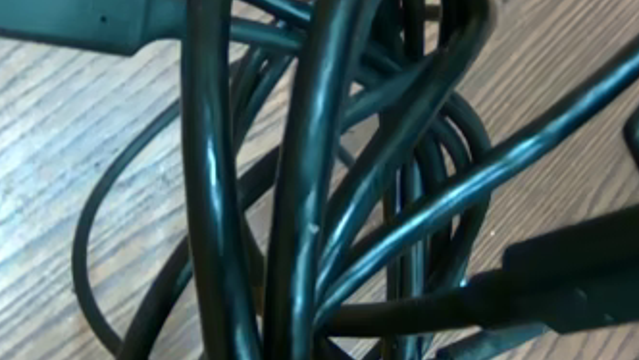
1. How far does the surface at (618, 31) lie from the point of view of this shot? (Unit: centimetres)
37.5
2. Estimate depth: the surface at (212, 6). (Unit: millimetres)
76
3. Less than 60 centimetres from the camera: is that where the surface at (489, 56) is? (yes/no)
Yes.
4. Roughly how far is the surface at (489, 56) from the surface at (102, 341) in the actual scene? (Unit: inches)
9.5
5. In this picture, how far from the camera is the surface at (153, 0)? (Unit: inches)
3.7
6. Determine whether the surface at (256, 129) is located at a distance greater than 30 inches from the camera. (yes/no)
No.
